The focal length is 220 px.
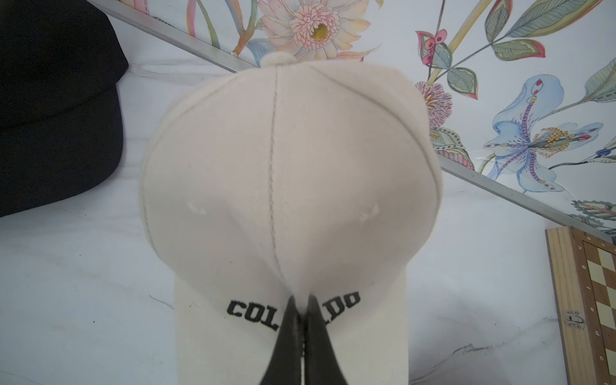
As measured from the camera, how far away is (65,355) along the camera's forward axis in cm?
17.9

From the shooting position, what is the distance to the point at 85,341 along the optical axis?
7.24 inches

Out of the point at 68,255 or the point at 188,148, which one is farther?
the point at 68,255

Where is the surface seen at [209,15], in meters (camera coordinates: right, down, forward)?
(-0.135, -0.228, 0.307)

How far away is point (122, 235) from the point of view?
0.213m

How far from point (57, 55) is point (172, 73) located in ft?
0.342

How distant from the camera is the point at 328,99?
0.287 ft

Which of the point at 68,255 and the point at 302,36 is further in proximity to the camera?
the point at 302,36

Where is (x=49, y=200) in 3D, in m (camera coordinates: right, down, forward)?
(-0.230, 0.011, 0.194)

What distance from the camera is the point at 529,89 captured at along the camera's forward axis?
0.264 meters

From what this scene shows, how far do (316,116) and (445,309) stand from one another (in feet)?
0.958

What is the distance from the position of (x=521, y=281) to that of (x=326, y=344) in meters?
0.383

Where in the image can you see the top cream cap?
(290, 187)

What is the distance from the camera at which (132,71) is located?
0.274 meters

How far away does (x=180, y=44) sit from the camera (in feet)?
1.019

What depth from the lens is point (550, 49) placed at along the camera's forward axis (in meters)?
0.228

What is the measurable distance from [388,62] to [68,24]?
0.344m

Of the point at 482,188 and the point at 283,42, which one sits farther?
the point at 482,188
